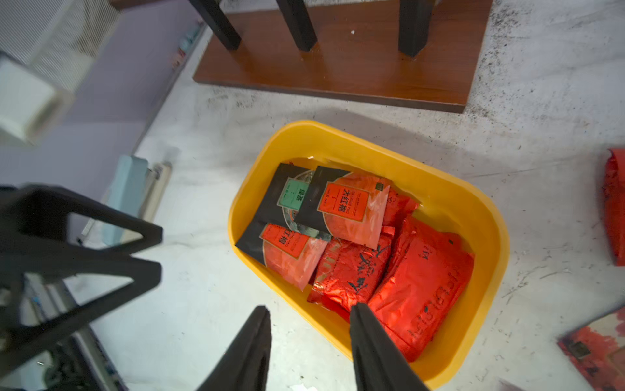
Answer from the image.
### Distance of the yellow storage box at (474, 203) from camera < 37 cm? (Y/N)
Y

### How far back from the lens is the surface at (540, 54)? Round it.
Roughly 24 cm

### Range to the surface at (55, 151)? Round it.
Roughly 43 cm

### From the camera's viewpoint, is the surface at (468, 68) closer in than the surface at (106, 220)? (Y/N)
N

